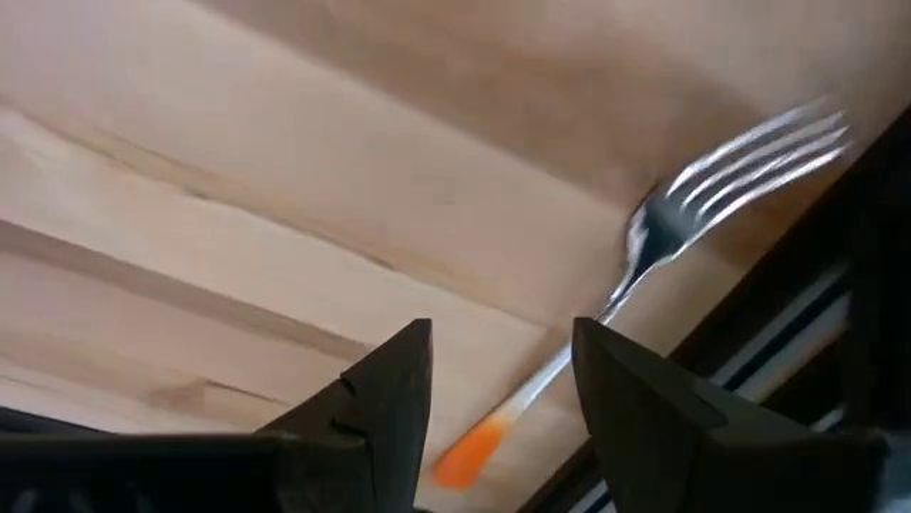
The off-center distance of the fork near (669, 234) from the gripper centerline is 5.5 cm to the right.
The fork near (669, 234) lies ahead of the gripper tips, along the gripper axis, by 4.5 cm.
